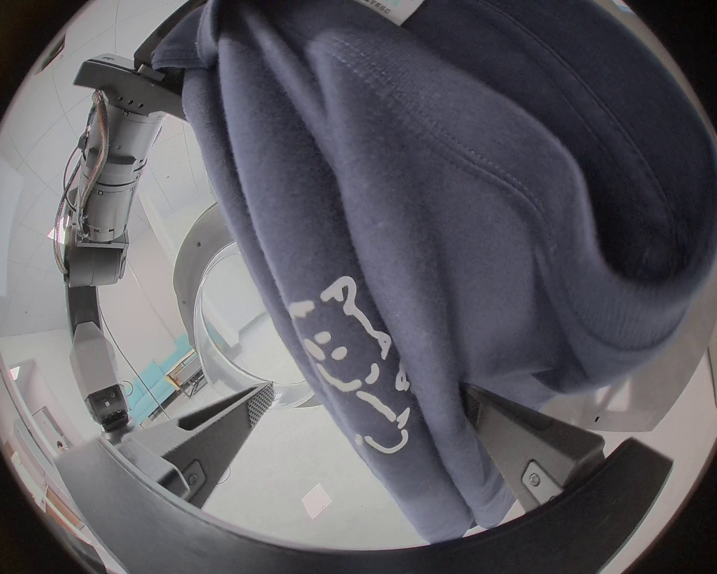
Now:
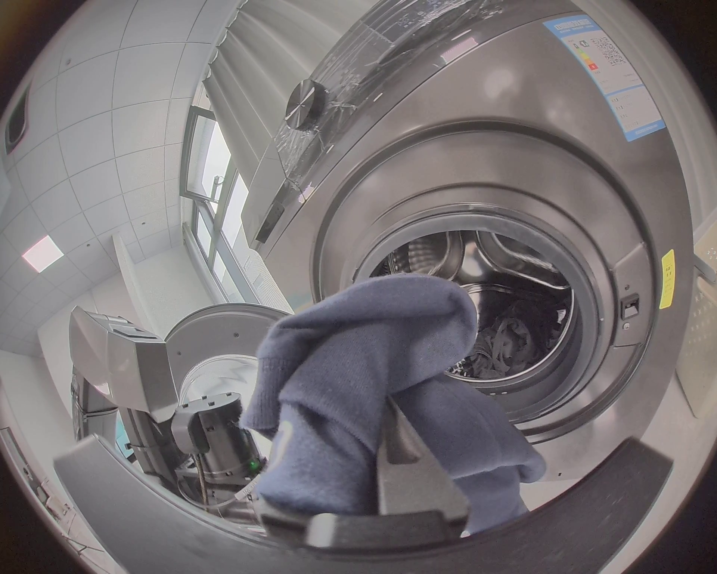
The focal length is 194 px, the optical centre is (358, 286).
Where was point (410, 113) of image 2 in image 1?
out of view
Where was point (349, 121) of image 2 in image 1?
out of view
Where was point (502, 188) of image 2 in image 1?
out of view
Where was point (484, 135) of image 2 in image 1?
out of view
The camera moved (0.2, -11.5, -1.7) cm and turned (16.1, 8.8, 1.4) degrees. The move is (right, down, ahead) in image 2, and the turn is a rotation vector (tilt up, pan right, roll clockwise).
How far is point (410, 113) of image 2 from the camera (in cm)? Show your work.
In image 1: out of view, so can't triangulate
Depth ≈ 12.5 cm
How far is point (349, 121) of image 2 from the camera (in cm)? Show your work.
In image 1: out of view, so can't triangulate
Depth ≈ 15.2 cm
